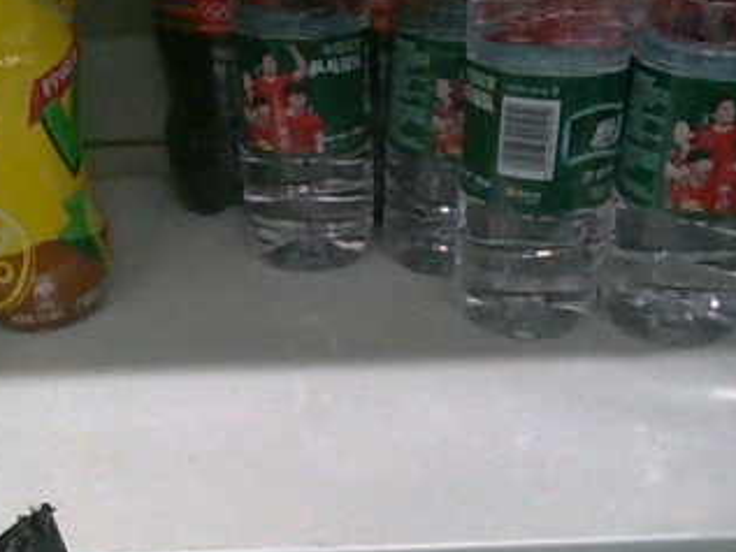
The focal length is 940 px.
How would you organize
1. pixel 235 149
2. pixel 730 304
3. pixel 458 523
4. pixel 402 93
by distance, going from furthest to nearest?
pixel 235 149, pixel 402 93, pixel 730 304, pixel 458 523

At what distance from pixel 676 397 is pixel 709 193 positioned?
0.08 meters

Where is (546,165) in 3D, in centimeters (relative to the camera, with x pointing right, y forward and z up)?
(6.8, 36.3, 4.2)

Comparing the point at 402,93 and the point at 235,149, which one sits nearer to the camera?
the point at 402,93

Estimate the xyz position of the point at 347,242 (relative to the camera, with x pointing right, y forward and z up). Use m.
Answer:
(-0.011, 0.460, 0.016)

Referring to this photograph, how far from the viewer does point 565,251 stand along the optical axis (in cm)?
38.5

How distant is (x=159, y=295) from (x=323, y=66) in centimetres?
13.1

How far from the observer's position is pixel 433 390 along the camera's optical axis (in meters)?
0.37

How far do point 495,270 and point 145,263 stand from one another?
0.601 ft

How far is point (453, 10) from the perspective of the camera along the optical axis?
39.1cm

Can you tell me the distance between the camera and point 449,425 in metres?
0.35

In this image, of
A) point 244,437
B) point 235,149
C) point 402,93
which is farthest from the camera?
point 235,149

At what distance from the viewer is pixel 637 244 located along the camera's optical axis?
1.263 feet

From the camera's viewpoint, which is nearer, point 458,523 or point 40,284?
point 458,523

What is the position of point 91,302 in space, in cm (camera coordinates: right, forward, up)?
(-12.4, 41.5, -1.2)

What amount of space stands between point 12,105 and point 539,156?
202 millimetres

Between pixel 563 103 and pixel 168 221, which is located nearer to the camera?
pixel 563 103

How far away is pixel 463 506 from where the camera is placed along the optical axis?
0.31 m

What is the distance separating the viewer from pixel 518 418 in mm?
354

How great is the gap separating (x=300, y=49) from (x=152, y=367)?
0.496ft

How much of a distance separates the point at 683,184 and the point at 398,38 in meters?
0.14

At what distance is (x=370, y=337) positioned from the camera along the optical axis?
40.8cm

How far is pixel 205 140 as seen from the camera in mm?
496
